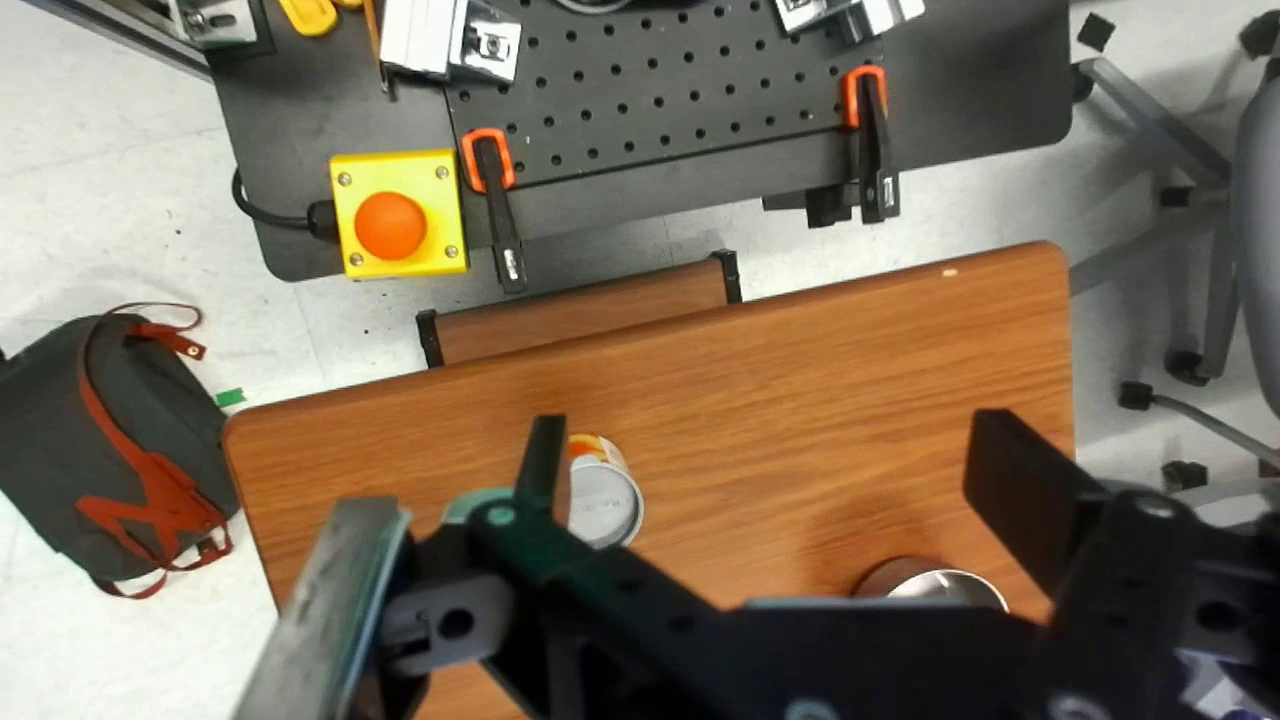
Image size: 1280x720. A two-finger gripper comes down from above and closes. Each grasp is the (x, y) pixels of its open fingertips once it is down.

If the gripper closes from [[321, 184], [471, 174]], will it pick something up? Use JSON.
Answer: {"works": true}

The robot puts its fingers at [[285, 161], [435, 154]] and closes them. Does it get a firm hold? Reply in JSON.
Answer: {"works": false, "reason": "finger_hits_object"}

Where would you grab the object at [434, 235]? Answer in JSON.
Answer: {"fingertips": [[328, 221], [477, 212]]}

